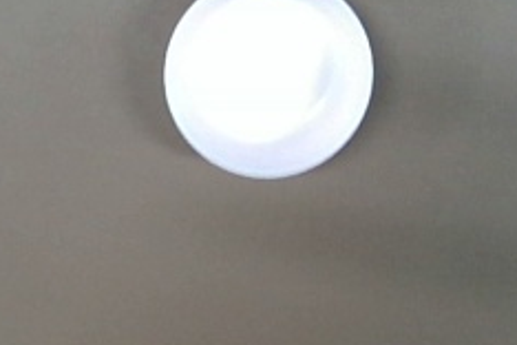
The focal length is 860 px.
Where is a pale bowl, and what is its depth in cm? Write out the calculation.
Position in the image: (268, 76)
Edges: (162, 74), (374, 74)
Apparent span = 374 - 162 = 212 px
Actual span ≈ 12.5 cm
Depth = focal length × actual span / apparent span = 860 × 12.5 / 212 = 50.7 cm
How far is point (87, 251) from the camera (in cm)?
57.2
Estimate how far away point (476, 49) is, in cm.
53.1
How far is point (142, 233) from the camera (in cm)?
56.8
